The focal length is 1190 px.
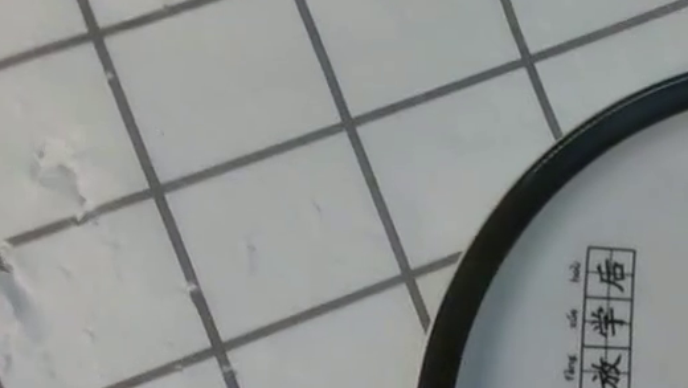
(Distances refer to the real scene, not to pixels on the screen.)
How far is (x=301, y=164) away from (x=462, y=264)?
4.7 centimetres

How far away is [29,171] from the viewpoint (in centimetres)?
29.1

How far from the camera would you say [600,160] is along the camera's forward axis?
0.929ft

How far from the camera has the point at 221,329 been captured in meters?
0.29

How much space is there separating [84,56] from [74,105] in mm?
12

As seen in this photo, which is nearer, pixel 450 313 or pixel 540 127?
pixel 450 313

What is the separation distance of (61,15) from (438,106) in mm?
90

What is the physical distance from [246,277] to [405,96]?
58 mm

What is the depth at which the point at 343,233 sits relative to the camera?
11.38 inches

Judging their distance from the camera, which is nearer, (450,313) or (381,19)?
(450,313)

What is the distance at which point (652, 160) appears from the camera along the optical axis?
28.4 centimetres

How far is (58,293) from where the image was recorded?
0.940ft

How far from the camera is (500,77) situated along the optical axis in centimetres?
29.5

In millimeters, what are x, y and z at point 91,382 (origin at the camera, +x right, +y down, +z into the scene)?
(-57, 43, 283)

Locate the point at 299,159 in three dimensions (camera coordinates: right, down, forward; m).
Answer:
(-0.010, -0.008, 0.292)

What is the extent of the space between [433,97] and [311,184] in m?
0.04

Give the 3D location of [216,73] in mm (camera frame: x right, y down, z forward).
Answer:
(-30, -29, 295)

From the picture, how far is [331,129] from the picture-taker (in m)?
0.29

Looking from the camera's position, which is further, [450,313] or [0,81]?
[0,81]

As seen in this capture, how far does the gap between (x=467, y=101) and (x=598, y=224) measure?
0.04 metres

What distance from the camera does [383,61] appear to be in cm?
29.5
